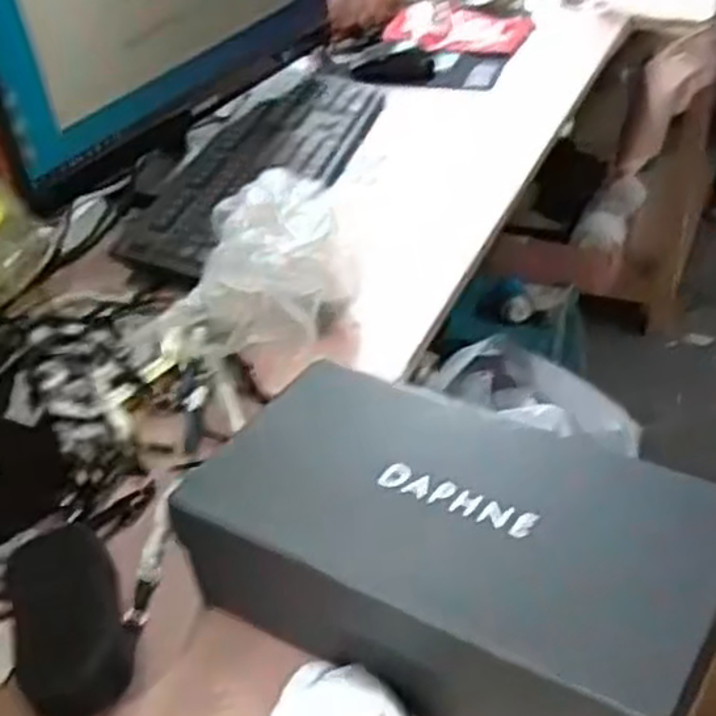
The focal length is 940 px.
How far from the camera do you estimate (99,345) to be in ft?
2.53

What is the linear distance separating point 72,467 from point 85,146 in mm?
364

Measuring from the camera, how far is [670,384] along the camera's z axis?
5.843 feet

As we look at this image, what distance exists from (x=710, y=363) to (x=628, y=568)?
1.42 m

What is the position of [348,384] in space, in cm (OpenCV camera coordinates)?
(-0.6, 1.8, 61.2)

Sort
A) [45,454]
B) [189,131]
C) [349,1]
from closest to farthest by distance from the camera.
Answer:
[45,454] → [189,131] → [349,1]

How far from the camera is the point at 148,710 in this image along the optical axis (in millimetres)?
527

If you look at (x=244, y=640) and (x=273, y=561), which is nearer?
(x=273, y=561)

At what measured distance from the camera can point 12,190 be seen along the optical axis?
0.90 m

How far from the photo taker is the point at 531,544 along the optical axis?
49.3 cm

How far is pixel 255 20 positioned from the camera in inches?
42.08

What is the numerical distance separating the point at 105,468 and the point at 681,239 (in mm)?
1402

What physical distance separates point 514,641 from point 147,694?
0.733 feet

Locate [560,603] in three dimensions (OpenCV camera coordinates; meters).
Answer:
(0.102, 0.124, 0.466)

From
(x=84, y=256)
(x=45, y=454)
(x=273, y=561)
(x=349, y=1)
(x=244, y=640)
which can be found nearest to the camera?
(x=273, y=561)

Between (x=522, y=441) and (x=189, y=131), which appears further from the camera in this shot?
(x=189, y=131)

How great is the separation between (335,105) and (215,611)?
0.72m

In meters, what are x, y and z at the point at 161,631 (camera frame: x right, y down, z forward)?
(-0.123, 0.172, 0.575)

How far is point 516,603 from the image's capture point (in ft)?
1.55

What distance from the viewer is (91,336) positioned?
81.0 cm

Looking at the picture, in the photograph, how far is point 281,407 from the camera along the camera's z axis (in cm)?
60.5

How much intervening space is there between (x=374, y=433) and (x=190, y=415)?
0.724 feet

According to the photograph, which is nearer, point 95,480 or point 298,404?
point 298,404
